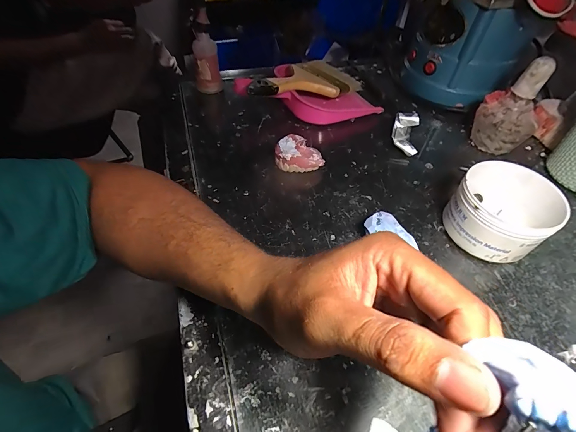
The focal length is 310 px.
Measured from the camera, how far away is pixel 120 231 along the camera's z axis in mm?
252

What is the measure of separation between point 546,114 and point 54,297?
1304mm

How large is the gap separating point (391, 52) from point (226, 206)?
0.456m

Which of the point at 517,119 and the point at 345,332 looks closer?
the point at 345,332

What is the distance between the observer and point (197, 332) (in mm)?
260

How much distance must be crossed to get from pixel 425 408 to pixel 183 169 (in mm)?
346

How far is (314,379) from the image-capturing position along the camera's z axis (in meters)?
0.240

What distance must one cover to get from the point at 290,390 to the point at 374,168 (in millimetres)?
278

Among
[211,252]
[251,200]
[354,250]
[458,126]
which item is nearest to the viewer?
[354,250]

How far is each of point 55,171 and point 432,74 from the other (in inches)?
20.09

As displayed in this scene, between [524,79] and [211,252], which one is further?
[524,79]

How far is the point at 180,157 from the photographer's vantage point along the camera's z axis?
401mm

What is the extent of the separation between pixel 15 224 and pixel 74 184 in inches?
2.39

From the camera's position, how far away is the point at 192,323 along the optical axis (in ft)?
0.868

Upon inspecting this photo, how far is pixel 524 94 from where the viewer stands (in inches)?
14.89

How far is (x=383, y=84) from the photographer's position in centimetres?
61.3

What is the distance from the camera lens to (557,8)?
1.182 ft

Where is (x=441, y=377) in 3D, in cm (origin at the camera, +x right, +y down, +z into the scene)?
(4.9, 5.2, 9.9)

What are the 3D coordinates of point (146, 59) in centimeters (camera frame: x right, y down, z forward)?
(-42.3, -46.8, 91.9)

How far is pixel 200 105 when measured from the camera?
1.560 feet

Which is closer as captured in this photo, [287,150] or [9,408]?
[9,408]

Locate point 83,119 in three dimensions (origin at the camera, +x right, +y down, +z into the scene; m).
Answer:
(-0.683, -0.323, 1.023)

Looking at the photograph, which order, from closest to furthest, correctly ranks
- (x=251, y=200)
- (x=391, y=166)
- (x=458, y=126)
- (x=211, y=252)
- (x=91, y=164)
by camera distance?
(x=211, y=252), (x=91, y=164), (x=251, y=200), (x=391, y=166), (x=458, y=126)
